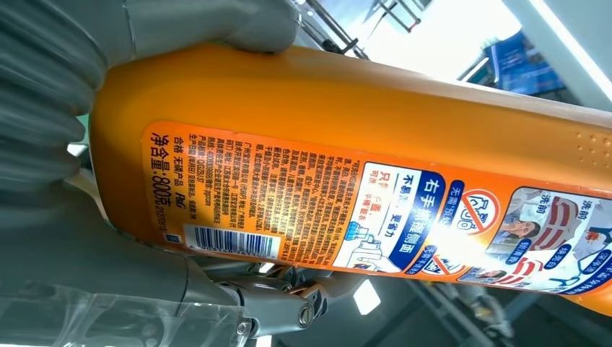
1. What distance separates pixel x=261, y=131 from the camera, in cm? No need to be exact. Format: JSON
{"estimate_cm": 9}
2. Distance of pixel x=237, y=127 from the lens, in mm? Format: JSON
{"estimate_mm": 89}
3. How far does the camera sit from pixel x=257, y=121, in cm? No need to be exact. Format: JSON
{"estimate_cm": 9}
